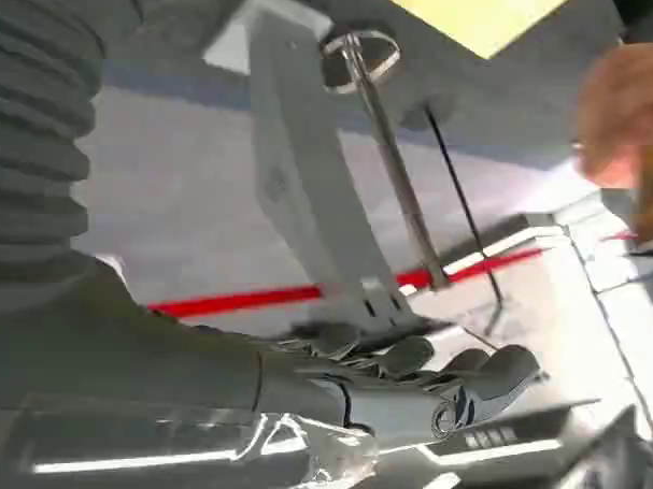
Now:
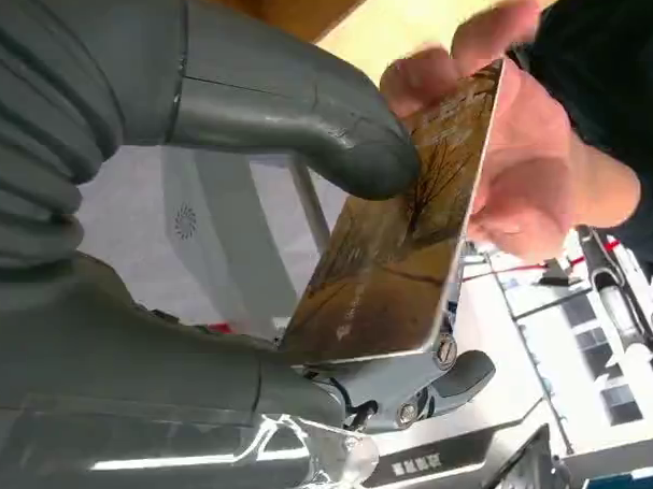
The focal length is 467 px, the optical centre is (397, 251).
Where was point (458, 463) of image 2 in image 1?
[534, 440]
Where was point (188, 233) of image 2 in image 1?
[277, 199]
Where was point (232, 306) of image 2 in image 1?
[321, 266]
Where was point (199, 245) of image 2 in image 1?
[288, 208]
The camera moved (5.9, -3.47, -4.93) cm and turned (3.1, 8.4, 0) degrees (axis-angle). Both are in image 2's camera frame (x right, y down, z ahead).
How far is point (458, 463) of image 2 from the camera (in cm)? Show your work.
Same point in image 1: (534, 440)
Lens distortion: small
Without the rotation = (534, 440) rotated by (-3.1, -8.4, 0) degrees = (464, 464)
Parallax in x = 464 - 458 = 6 px, too small to triangulate
Depth: about 554.6 cm
